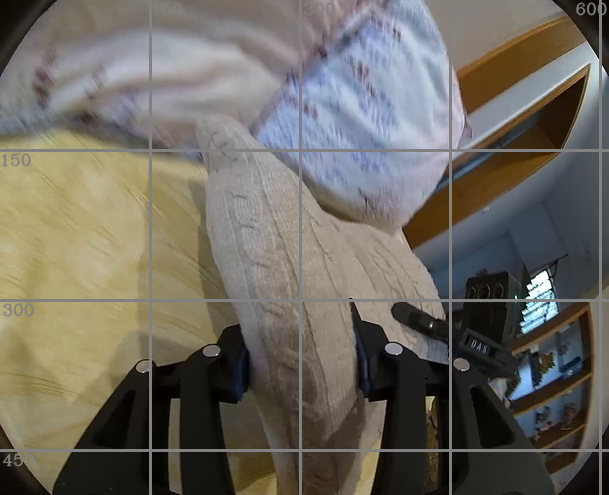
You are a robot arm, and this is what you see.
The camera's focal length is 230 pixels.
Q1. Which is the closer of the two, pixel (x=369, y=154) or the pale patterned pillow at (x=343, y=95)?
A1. The pale patterned pillow at (x=343, y=95).

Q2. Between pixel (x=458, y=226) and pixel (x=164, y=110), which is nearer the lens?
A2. Pixel (x=164, y=110).

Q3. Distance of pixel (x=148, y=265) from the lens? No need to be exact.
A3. ~13 centimetres.

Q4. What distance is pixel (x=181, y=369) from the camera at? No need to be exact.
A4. ~7 centimetres.

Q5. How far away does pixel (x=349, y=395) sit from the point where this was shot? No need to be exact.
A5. ~8 centimetres.

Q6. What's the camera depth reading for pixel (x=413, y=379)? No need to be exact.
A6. ~6 centimetres.

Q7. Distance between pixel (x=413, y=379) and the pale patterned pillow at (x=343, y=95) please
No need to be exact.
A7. ~26 centimetres.

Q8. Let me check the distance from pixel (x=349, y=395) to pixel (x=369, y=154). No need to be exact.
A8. ~27 centimetres.

